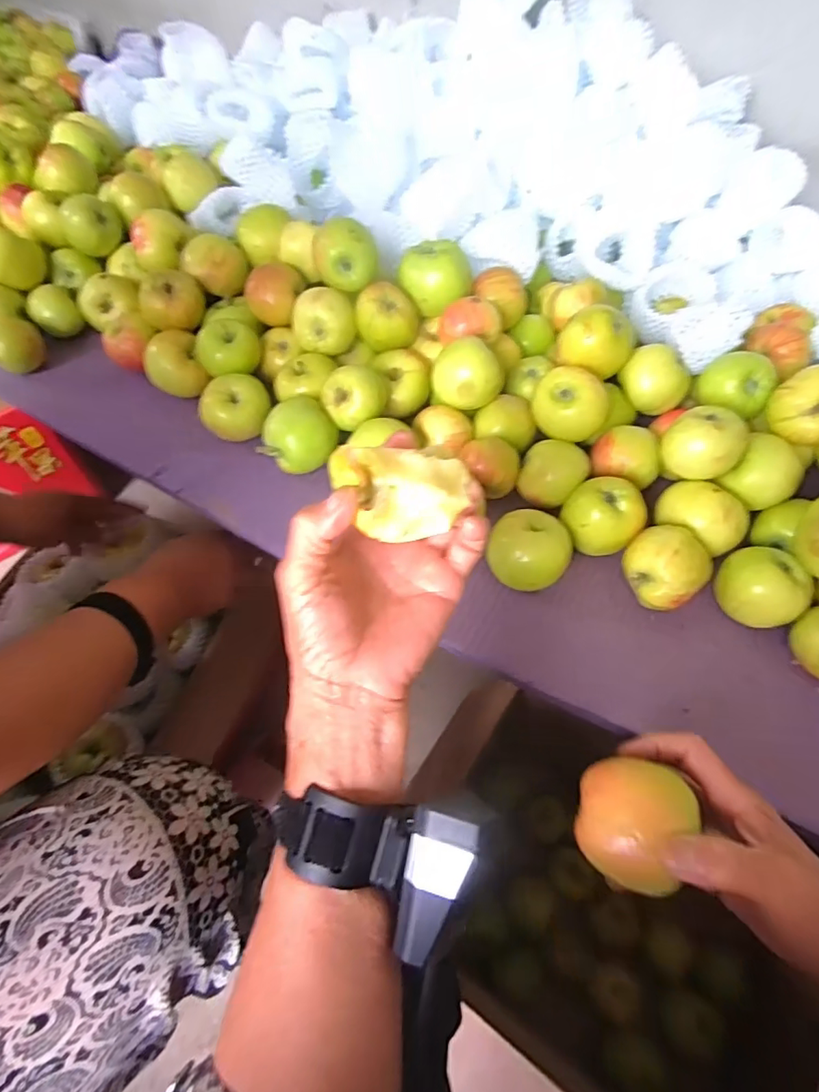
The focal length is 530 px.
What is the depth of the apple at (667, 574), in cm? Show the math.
Edge pixels: (637, 601), (703, 544)
Actual size ≈ 7.1 cm
Size in pixels = sqrt((703 - 637)^2 + (601 - 544)^2) = 87 px
Distance = focal length * actual size / size in pixels = 530 * 7.1 / 87 = 43.3 cm
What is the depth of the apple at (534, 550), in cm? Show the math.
Edge pixels: (485, 550), (573, 550)
Actual size ≈ 7.2 cm
Size in pixels = 573 - 485 = 88 px
Distance = focal length * actual size / size in pixels = 530 * 7.2 / 88 = 43.4 cm
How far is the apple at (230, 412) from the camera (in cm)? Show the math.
Edge pixels: (198, 407), (271, 407)
Actual size ≈ 7.2 cm
Size in pixels = 271 - 198 = 73 px
Distance = focal length * actual size / size in pixels = 530 * 7.2 / 73 = 52.3 cm
